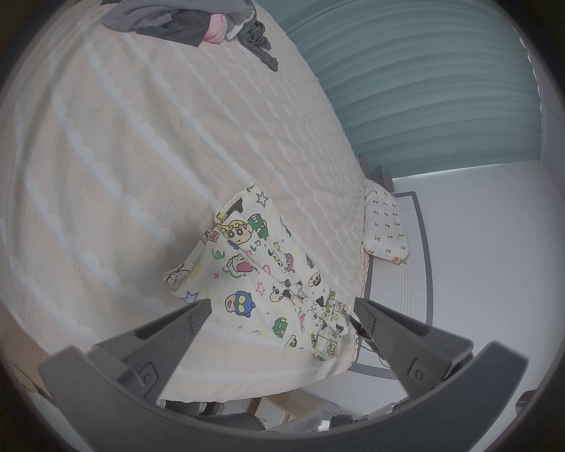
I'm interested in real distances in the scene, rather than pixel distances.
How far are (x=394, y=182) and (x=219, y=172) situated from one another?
5.821 ft

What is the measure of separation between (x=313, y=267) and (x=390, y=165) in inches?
65.32

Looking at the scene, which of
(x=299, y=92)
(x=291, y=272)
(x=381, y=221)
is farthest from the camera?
(x=381, y=221)

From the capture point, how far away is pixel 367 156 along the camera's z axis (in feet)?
4.62

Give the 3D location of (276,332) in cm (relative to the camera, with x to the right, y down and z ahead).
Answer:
(-1.0, 20.8, 26.2)

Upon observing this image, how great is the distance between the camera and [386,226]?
3.124 ft

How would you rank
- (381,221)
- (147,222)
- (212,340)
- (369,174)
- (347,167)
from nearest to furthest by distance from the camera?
(147,222) < (212,340) < (347,167) < (381,221) < (369,174)

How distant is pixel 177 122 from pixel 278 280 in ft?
1.00

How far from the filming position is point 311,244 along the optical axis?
400 mm

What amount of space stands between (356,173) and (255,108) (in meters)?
0.90

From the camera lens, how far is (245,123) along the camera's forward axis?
0.881 ft

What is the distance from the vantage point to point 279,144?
1.125ft

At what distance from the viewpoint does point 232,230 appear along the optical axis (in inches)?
8.05

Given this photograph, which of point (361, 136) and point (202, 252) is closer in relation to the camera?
point (202, 252)

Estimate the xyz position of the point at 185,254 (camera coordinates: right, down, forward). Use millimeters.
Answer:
(-121, 36, 172)

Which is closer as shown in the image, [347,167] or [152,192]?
[152,192]

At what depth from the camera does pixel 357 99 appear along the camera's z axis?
3.102 ft

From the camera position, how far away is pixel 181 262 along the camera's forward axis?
6.56 inches

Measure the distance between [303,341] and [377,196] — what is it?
3.726 ft

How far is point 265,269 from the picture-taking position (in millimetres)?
248

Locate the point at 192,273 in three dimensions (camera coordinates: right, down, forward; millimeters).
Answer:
(-102, 55, 157)

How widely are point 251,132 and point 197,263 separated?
26.2cm

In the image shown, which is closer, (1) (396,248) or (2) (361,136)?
(1) (396,248)
